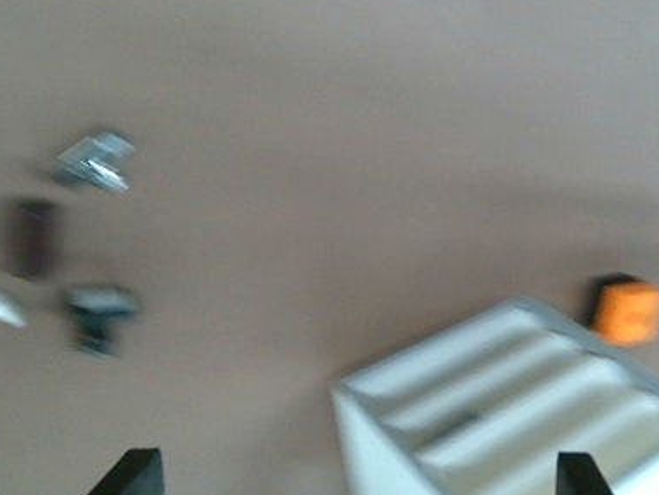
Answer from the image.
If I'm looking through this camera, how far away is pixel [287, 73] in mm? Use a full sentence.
Pixel [287, 73] is at a depth of 605 mm.
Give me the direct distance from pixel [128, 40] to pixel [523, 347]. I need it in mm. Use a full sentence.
From pixel [128, 40] to pixel [523, 347] it is 564 mm.
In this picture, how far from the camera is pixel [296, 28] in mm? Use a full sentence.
Measured from the camera, pixel [296, 28] is 591 mm away.
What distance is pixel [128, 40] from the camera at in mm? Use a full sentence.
Looking through the camera, pixel [128, 40] is about 539 mm away.
